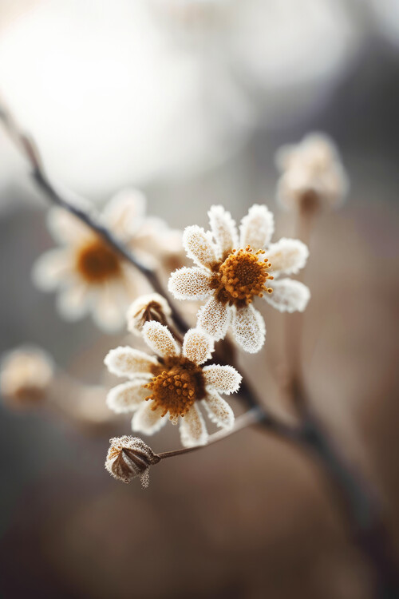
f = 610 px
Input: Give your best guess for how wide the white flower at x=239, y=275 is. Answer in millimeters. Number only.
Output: 26
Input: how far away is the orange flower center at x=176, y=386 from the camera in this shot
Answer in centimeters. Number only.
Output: 10.7
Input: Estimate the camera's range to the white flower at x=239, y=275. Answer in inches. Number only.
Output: 4.2
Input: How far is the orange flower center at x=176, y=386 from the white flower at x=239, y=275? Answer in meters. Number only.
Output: 0.023
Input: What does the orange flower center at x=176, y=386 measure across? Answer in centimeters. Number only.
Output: 0.9
